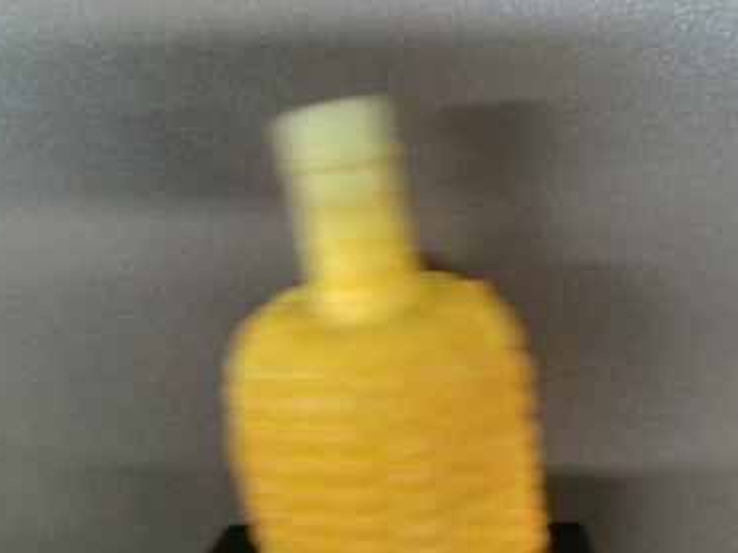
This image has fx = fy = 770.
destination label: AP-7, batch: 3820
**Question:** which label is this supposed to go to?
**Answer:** label AP-7

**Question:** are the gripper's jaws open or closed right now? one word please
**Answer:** open

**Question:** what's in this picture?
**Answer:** a blurry close-up of a yellow, ridged object with a pale stub sticking out of the top, against a plain grey surface, with dark bits at the bottom edge.

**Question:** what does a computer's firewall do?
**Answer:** it filters network traffic to block connections that aren't allowed.

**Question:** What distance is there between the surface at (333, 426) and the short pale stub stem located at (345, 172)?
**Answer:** 3.9 centimeters.

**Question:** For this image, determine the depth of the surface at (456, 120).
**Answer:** 13.2 centimeters.

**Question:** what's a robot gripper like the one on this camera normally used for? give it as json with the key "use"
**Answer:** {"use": "grabbing and holding things"}

